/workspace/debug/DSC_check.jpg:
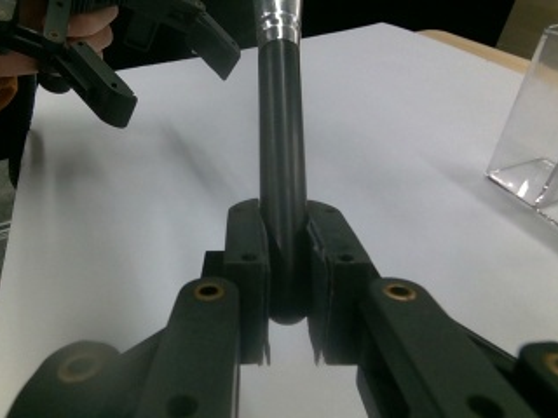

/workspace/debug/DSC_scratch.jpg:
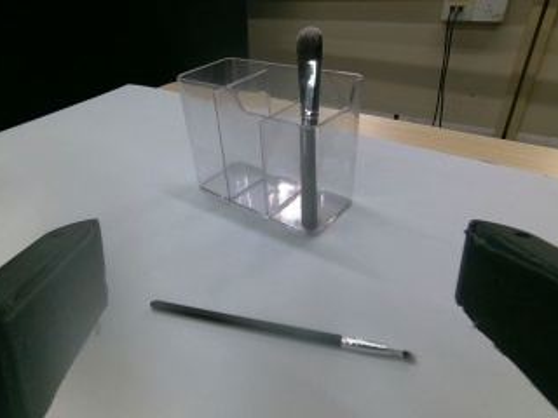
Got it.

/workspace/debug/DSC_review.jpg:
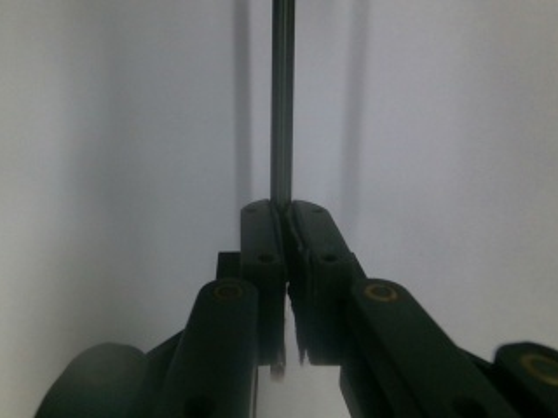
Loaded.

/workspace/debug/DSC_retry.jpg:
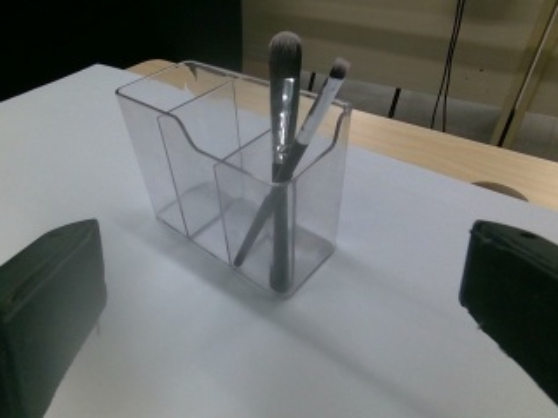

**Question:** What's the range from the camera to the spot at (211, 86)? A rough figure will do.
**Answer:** The distance from the camera to the spot at (211, 86) is 24 cm.

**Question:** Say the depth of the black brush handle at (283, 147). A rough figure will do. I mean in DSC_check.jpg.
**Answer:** The range from the camera to the black brush handle at (283, 147) is 9 cm.

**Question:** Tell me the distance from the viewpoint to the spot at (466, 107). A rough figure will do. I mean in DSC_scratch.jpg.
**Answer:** The z-distance from the camera to the spot at (466, 107) is 135 cm.

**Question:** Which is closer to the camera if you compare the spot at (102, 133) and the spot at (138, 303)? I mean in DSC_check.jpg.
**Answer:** Between the spot at (102, 133) and the spot at (138, 303), the one that comes first in depth is the spot at (138, 303).

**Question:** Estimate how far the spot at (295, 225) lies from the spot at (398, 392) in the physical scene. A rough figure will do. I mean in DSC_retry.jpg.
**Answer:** The distance of the spot at (398, 392) from the spot at (295, 225) is about 9 cm.

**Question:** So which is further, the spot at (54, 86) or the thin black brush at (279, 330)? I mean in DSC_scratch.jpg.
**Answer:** Between the spot at (54, 86) and the thin black brush at (279, 330), the object deeper in the scene is the spot at (54, 86).

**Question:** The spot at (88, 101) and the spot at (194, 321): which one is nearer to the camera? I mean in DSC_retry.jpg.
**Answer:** Looking at the spot at (88, 101) and the spot at (194, 321), the camera sits closer to the spot at (194, 321).

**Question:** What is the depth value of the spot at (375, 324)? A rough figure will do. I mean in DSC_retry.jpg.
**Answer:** Along the camera's viewing axis, the spot at (375, 324) is 21 cm out.

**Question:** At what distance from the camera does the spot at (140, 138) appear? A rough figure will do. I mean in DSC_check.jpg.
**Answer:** The distance from the camera to the spot at (140, 138) is 34 cm.

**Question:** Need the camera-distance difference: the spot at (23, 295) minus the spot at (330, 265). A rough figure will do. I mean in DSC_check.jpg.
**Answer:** Seen from the camera, the spot at (23, 295) lies further off than the spot at (330, 265) by about 13 cm.

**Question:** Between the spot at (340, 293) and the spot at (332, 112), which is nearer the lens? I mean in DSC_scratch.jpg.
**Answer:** Of the spot at (340, 293) and the spot at (332, 112), the one nearer the lens is the spot at (340, 293).

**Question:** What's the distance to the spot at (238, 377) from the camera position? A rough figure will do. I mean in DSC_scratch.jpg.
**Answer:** The depth of the spot at (238, 377) is 19 cm.

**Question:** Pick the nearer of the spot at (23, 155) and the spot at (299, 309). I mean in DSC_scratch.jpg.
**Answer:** Comparing the spot at (23, 155) and the spot at (299, 309), the smaller distance from the camera belongs to the spot at (299, 309).

